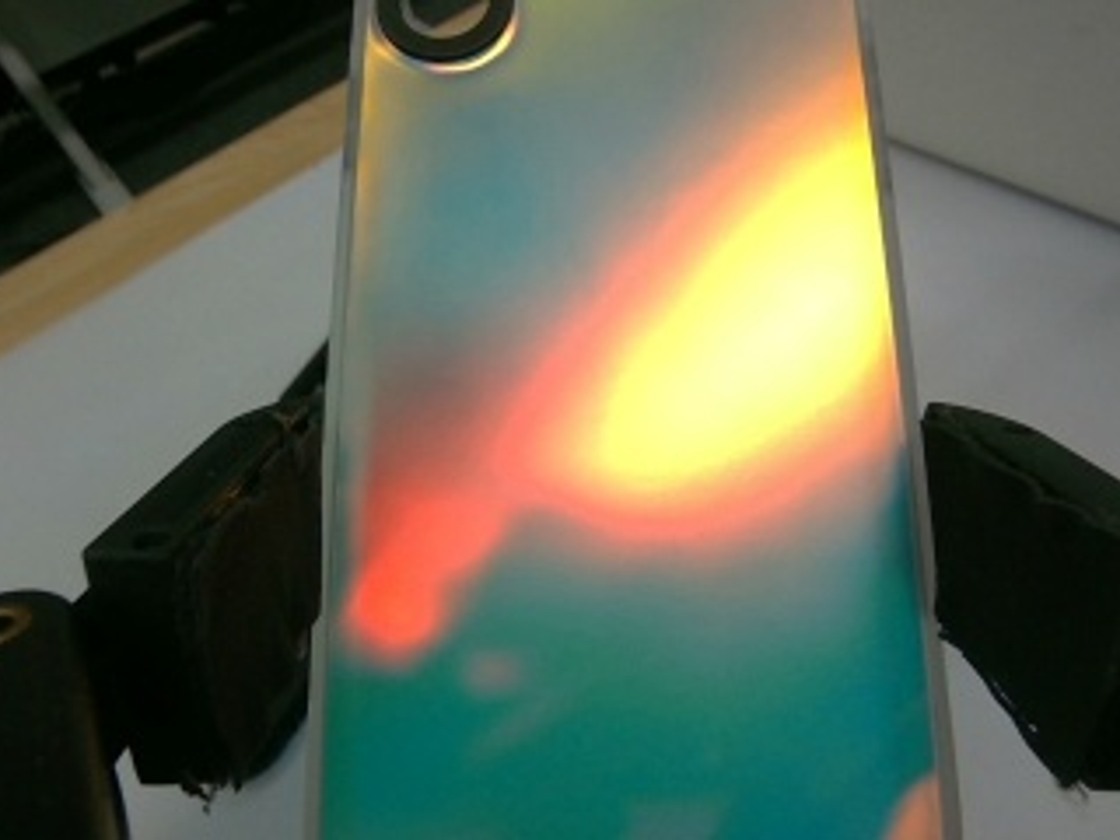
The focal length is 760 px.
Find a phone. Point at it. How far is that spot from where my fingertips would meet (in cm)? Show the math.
Where the fingertips would meet: pixel (614, 471), depth ~ 11.4 cm
Phone: pixel (624, 659), depth ~ 7.9 cm
Ahead = object depth - fingertip depth = 7.9 - 11.4 = -3.5 cm
Right of the fingertips ~ -0.2 cm
Down from the fingertips ~ 1.7 cm
Distance = sqrt(ahead**2 + right**2 + down**2) = sqrt((-3.5)**2 + (-0.2)**2 + 1.7**2) = 3.9 cm
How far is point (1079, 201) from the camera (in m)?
0.280
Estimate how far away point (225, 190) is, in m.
0.420
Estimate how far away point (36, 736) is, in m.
0.053
